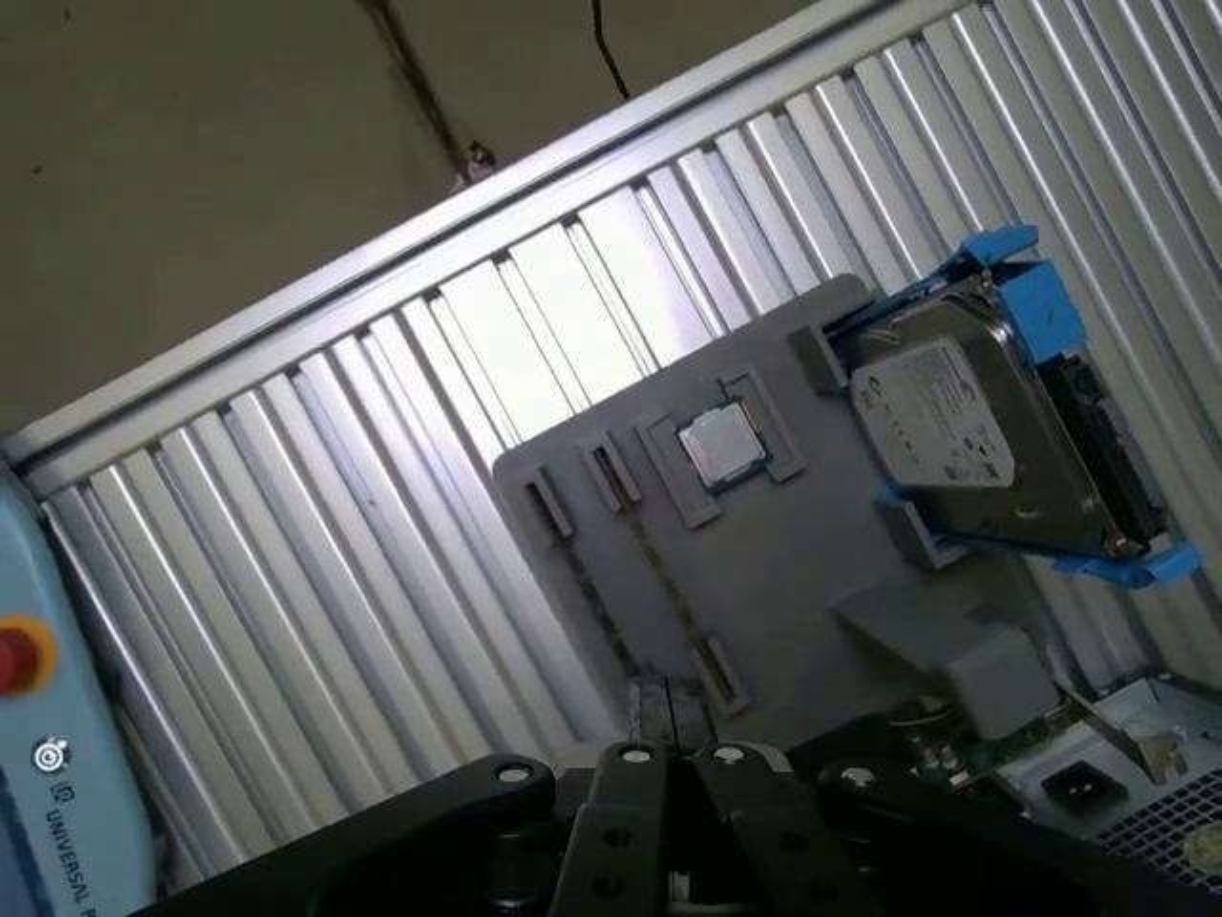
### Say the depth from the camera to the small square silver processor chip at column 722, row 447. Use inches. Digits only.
14.1

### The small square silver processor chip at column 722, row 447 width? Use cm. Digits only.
3.4

